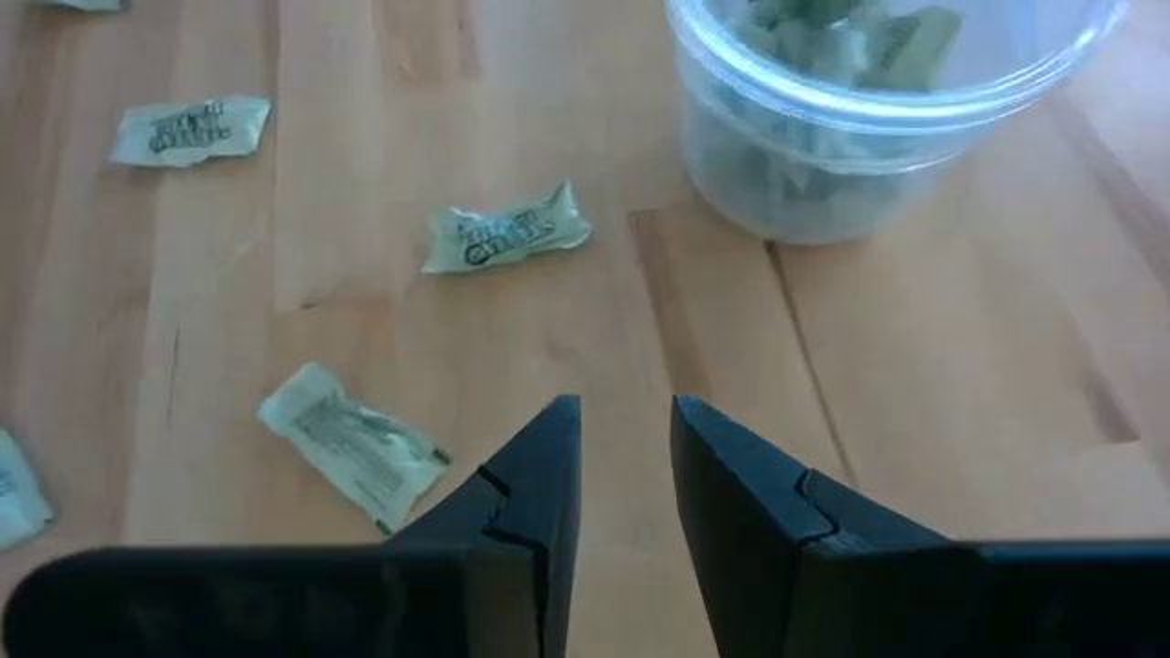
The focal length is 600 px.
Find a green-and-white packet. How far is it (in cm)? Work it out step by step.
Position in the image: (481, 240)
Edge pixels: (430, 247), (580, 213)
Apparent span = √((580 − 430)² + (247 − 213)²) = 154 px
True span ≈ 5.4 cm
Depth = focal length × true span / apparent span = 600 × 5.4 / 154 = 21.0 cm
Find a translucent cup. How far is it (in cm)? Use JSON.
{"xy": [807, 192], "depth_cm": 16.6}
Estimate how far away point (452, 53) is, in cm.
25.1
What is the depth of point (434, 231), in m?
0.216
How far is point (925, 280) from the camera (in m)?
0.198
